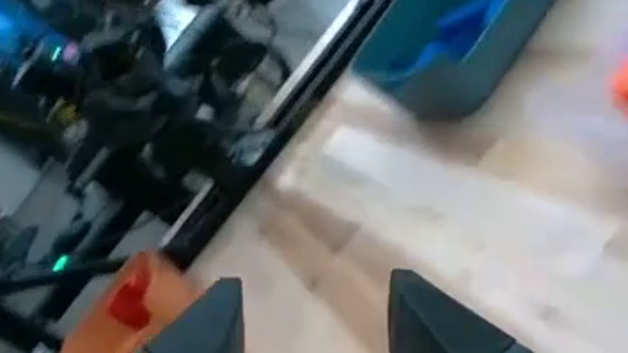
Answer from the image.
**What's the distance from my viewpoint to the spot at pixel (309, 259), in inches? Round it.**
24in.

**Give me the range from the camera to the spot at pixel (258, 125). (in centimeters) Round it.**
91cm.

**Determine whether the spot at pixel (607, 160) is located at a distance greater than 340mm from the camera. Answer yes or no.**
Yes.

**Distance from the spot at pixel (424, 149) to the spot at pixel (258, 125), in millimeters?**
376mm.

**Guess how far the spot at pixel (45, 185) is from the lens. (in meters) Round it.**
4.87m.

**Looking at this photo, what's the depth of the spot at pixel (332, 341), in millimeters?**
510mm.

